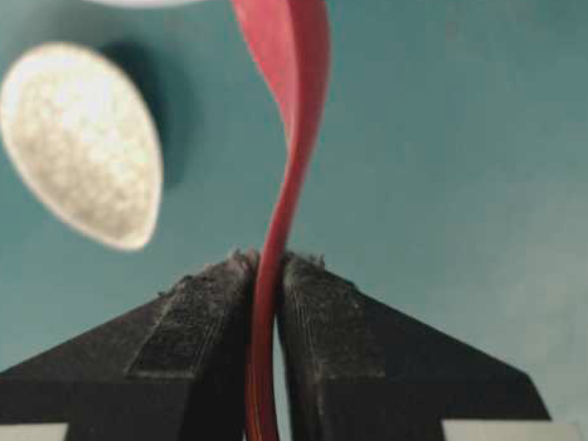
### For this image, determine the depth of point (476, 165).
13.3 inches

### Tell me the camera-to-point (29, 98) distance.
12.9 inches

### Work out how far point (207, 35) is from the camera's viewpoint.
13.3 inches

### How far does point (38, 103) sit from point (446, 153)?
6.6 inches

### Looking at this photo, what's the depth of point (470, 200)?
13.5 inches

